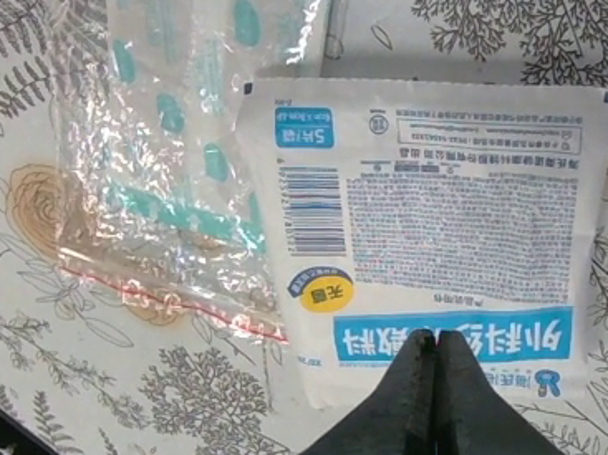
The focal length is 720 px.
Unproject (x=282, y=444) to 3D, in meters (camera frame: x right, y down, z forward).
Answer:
(-0.008, 0.084, 0.282)

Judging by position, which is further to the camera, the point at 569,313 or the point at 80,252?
the point at 80,252

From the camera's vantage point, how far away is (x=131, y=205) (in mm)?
252

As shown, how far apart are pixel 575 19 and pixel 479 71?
0.03 m

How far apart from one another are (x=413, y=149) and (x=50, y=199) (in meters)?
0.14

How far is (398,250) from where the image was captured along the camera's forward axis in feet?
0.66

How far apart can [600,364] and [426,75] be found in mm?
104

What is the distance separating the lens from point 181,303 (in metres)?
0.27

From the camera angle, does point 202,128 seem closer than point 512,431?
No

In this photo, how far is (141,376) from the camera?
0.29m

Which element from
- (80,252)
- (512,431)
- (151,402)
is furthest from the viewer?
(151,402)

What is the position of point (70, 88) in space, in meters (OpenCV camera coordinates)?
(-0.071, -0.043, 0.242)

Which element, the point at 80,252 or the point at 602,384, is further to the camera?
the point at 80,252

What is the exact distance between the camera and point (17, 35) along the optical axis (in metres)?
0.24

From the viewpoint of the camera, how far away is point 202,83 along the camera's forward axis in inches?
8.52

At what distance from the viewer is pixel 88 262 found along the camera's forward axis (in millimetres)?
274

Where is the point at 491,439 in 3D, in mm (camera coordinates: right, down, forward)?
(22, 26, 83)

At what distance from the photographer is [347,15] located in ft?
0.64

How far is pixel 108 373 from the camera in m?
0.30

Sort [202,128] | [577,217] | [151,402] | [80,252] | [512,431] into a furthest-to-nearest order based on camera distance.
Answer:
[151,402] > [80,252] > [202,128] > [577,217] > [512,431]

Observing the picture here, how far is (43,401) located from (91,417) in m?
0.02

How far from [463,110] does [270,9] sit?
6.0 cm
